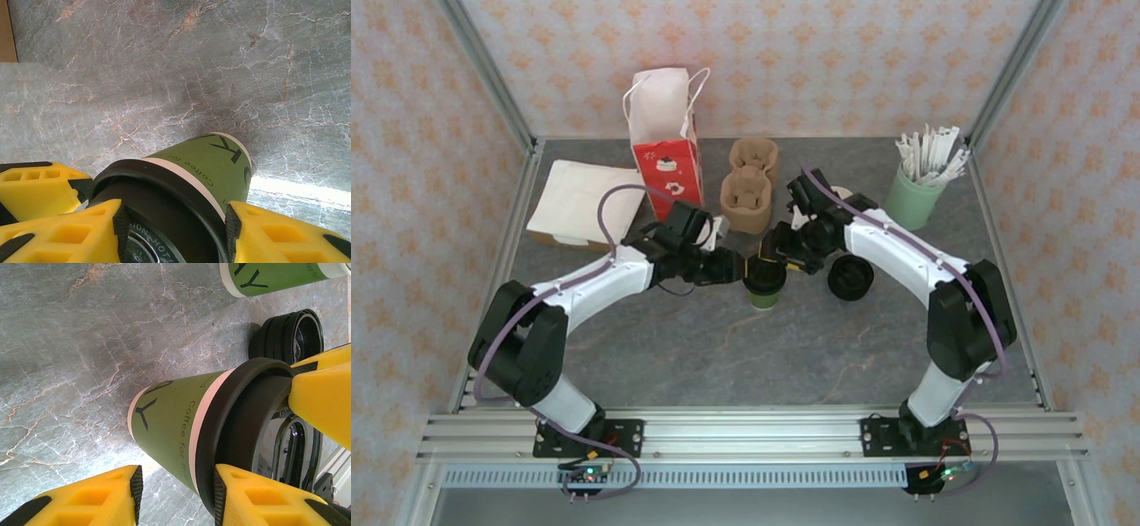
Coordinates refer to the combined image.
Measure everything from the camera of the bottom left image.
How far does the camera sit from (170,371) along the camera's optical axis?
20.8cm

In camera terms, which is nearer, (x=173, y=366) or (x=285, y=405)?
(x=285, y=405)

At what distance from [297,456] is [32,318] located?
0.614 ft

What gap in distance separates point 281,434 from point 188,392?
0.171 feet

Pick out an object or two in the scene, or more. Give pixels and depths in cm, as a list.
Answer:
- black lid [235, 422]: 9.2 cm
- dark green takeout coffee cup [164, 427]: 12.1 cm

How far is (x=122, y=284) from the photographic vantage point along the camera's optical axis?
0.175 metres

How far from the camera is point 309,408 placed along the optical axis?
0.292 feet

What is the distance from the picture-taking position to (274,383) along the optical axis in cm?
9.8

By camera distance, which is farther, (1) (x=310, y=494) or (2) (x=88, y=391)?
(2) (x=88, y=391)

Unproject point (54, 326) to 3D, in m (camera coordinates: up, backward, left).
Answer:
(0.047, -0.149, 0.083)

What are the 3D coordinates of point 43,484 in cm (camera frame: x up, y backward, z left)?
(-6.3, -15.0, 9.1)

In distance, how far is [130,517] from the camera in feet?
0.245

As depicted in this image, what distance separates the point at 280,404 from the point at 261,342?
0.596 ft

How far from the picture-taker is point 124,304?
17.7 cm

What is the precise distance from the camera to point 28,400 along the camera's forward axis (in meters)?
0.142

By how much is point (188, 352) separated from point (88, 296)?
0.103m

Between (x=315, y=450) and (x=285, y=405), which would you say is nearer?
(x=285, y=405)

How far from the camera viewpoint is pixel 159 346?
0.199 meters
